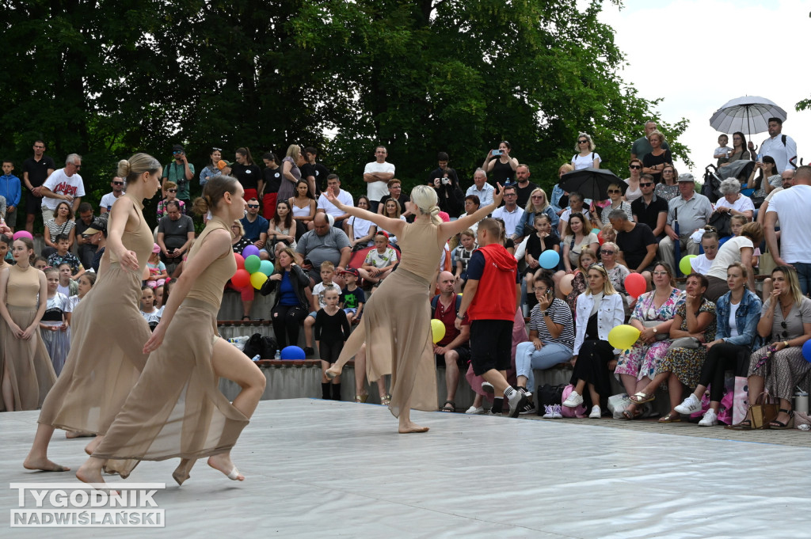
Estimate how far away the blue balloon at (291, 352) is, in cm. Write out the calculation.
Edge pixels: (280, 353), (305, 353)
Real size ≈ 34.9 cm
Apparent size = 305 - 280 = 25 px
Focal length ≈ 950 px
Distance = focal length · real size / apparent size = 950 · 34.9 / 25 = 1326.2 cm
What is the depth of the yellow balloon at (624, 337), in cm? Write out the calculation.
Edge pixels: (608, 335), (640, 335)
Real size ≈ 35.3 cm
Apparent size = 640 - 608 = 32 px
Distance = focal length · real size / apparent size = 950 · 35.3 / 32 = 1048.0 cm
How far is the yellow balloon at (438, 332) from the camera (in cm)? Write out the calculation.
Edge pixels: (434, 318), (437, 343)
Real size ≈ 31.4 cm
Apparent size = √((437 - 434)² + (343 - 318)²) = 25 px
Distance = focal length · real size / apparent size = 950 · 31.4 / 25 = 1193.2 cm
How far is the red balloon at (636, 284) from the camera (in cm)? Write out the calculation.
Edge pixels: (635, 272), (635, 298)
Real size ≈ 33.1 cm
Apparent size = 298 - 272 = 26 px
Distance = focal length · real size / apparent size = 950 · 33.1 / 26 = 1209.4 cm
